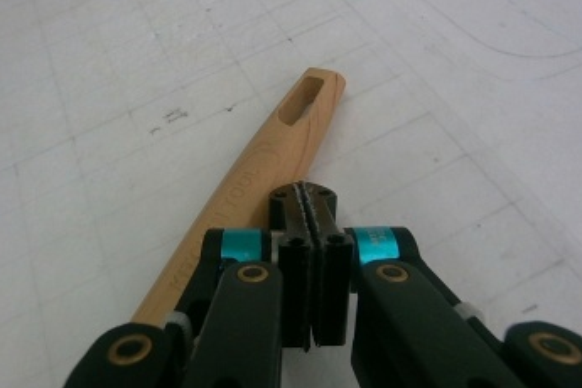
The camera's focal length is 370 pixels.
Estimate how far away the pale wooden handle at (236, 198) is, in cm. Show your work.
True size: about 1.5 cm
Edge pixels: (219, 185), (265, 220)
Size in pixels = sqrt((265 - 219)^2 + (220 - 185)^2) = 58 px
Depth = focal length * true size / size in pixels = 370 * 1.5 / 58 = 9.6 cm
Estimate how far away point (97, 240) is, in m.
0.120
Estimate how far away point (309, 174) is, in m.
0.112
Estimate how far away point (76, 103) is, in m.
0.148
